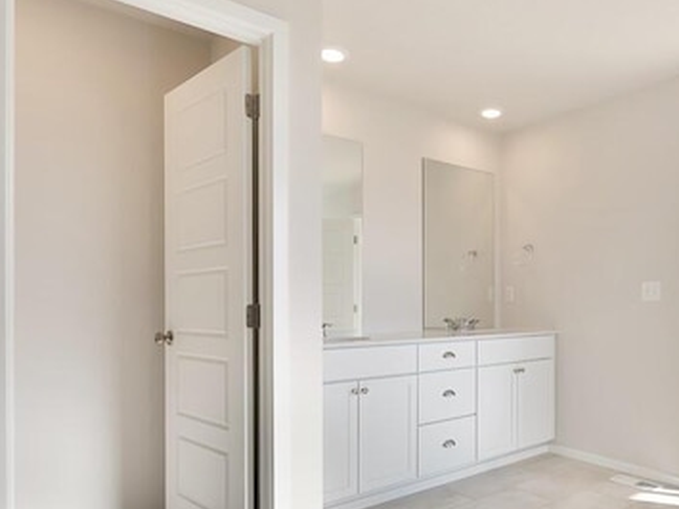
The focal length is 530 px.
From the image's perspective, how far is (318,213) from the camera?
216 cm

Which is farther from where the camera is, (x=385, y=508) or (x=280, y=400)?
(x=385, y=508)

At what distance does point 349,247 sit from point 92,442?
5.74ft

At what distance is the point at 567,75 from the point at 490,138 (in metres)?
1.14

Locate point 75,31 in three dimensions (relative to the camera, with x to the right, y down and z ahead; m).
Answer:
(-1.18, -1.02, 2.88)

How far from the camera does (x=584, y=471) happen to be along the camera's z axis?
3.16 metres

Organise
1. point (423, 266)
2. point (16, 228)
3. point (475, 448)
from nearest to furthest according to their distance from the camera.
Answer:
point (16, 228) → point (475, 448) → point (423, 266)

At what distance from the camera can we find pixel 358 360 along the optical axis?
284 centimetres

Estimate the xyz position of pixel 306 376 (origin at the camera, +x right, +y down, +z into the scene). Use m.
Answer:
(-0.11, 0.48, 2.08)

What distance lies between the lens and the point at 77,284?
9.14 feet

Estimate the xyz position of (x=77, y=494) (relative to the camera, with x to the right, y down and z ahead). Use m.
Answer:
(-1.20, 1.14, 2.68)

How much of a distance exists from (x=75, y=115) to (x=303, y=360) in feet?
5.51

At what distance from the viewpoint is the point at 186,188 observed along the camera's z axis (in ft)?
8.45

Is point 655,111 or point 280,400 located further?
point 655,111

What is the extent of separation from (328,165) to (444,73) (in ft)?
3.02

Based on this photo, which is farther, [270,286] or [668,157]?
[668,157]

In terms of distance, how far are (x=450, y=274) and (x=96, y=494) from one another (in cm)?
255

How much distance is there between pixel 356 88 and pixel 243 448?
8.08ft

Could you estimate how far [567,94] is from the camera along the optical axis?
3454mm

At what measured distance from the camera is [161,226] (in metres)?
3.00

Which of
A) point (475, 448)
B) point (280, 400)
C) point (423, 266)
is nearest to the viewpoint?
point (280, 400)

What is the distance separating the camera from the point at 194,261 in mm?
2487

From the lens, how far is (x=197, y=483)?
236 centimetres
